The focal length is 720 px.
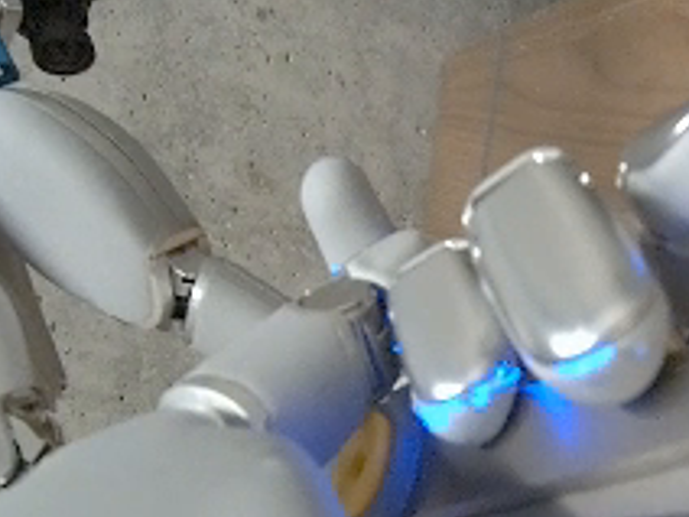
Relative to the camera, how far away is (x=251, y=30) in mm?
818

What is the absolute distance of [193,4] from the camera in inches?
31.94

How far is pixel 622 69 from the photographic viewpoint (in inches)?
15.01

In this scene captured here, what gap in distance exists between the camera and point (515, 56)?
1.875ft

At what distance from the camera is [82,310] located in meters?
0.836

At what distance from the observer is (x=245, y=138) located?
831 millimetres

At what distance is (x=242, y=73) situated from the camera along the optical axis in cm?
82.3

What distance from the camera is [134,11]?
80.8 centimetres
